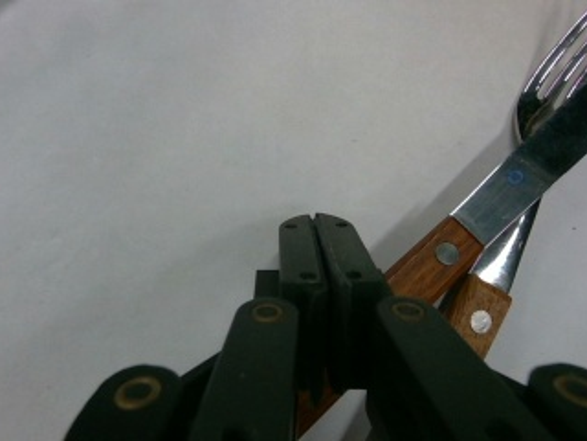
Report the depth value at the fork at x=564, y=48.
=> 0.134 m
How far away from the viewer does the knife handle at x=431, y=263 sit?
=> 0.103 m
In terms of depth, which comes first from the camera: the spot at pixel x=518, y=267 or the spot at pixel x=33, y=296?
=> the spot at pixel x=33, y=296
